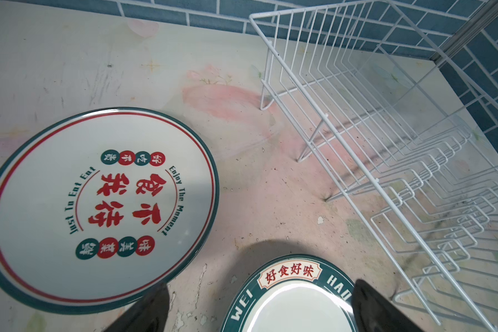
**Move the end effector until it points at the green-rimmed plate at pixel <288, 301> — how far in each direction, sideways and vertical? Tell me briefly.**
You'd go 37mm to the right and 136mm down.

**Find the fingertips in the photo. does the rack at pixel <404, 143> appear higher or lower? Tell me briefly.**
The rack at pixel <404, 143> is higher in the photo.

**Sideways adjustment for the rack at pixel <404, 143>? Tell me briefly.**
Probably 308mm to the right.

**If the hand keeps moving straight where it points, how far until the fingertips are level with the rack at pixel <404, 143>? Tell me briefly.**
Around 316mm forward.

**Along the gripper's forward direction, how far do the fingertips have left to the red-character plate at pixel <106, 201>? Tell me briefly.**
111mm forward.

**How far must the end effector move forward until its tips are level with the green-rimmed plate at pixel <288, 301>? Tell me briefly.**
Approx. 80mm.

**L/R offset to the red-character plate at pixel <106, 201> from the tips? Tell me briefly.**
Looks like 162mm to the left.

